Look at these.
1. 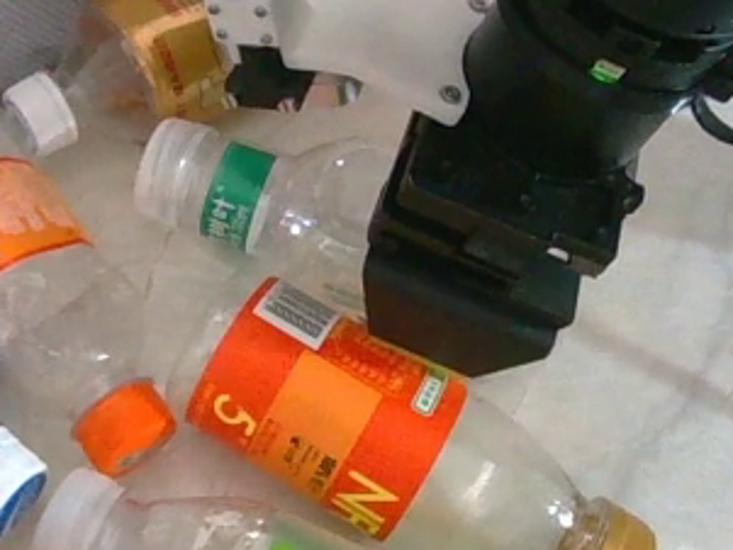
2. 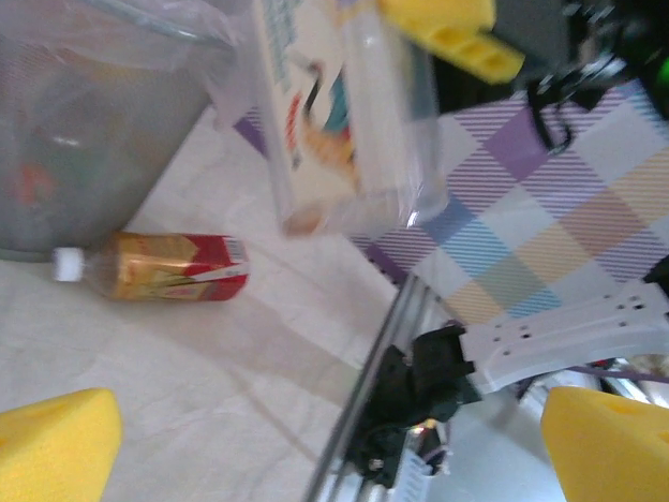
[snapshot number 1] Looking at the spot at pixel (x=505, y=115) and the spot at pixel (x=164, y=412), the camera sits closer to the spot at pixel (x=505, y=115).
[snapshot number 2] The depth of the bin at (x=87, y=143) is two hundred ninety-five millimetres.
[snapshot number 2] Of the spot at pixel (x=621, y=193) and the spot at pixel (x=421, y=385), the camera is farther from the spot at pixel (x=621, y=193).
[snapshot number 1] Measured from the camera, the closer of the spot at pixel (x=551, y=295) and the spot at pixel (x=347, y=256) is the spot at pixel (x=551, y=295).
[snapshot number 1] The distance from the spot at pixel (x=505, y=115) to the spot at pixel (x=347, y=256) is one hundred twenty-eight millimetres.
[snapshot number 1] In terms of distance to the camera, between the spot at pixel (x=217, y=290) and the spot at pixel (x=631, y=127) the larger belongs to the spot at pixel (x=217, y=290).
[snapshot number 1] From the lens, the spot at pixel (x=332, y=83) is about two hundred seventy-three millimetres away.
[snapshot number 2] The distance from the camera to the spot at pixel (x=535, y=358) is four hundred twenty-six millimetres.
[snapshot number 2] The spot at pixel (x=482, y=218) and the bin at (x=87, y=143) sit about six hundred eleven millimetres from each other.
